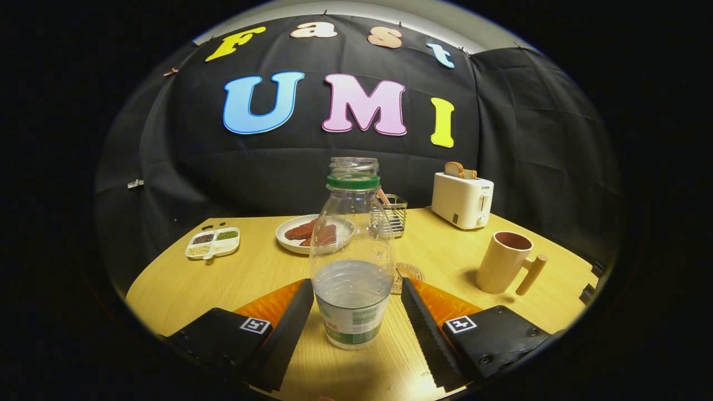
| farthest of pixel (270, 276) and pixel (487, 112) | Pixel (487, 112) |
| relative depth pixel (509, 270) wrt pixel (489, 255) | -3.6 cm |
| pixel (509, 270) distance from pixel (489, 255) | 4.6 cm |
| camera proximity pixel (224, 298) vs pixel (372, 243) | Pixel (372, 243) |
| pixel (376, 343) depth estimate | 14.6 cm |
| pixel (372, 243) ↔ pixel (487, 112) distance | 130.9 cm |
